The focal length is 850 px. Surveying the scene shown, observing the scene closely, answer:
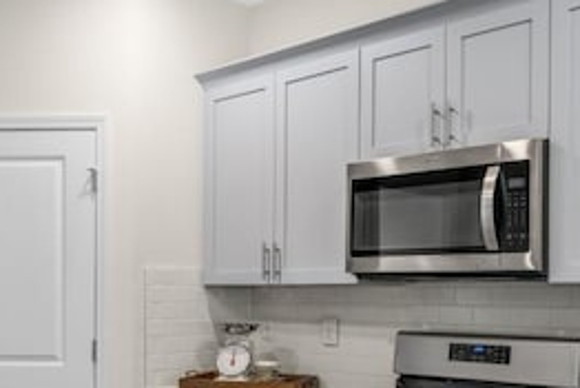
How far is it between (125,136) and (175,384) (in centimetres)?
112

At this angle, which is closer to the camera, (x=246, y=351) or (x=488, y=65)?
(x=488, y=65)

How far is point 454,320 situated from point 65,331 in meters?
1.62

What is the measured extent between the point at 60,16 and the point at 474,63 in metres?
1.82

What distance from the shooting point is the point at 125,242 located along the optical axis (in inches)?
144

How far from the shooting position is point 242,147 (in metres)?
3.74

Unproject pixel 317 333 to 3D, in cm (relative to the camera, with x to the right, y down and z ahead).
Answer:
(12, 63, 379)

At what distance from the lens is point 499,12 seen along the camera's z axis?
9.62 feet

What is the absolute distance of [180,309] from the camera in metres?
3.78

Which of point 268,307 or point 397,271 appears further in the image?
point 268,307

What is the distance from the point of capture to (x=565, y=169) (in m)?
2.71

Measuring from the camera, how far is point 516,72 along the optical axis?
287 centimetres

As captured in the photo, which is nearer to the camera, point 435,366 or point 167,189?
point 435,366

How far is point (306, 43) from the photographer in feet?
11.4

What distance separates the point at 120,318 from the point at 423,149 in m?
1.47

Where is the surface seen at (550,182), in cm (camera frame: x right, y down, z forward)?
(81, -3, 274)

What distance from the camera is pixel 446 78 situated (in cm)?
307

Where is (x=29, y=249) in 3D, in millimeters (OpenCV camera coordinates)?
(-1124, 239, 3581)

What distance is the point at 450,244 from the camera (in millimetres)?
2937

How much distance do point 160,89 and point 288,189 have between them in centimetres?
78

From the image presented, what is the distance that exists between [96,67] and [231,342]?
1.38m
